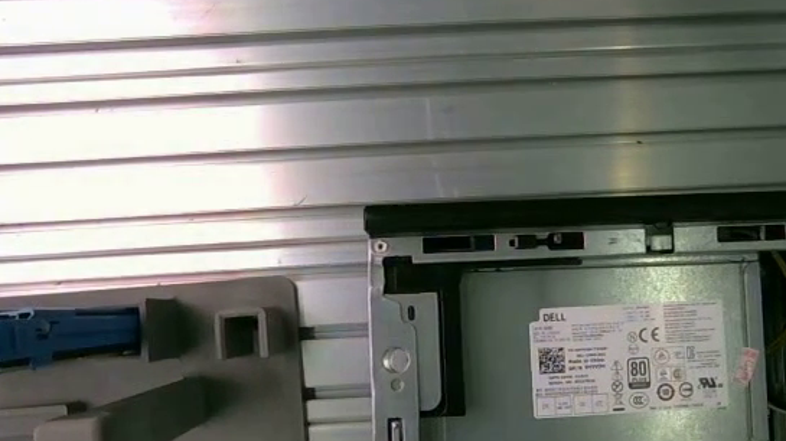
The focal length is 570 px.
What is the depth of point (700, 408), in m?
0.22
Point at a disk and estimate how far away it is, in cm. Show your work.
Location: (46, 337)
Endpoints: (51, 310), (53, 361)
Size in the image = √((53 - 51)² + (361 - 310)²) = 51 px
Real size ≈ 2.3 cm
Depth = focal length · real size / size in the image = 570 · 2.3 / 51 = 25.7 cm
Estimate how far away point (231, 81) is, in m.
0.38
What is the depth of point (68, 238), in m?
0.38
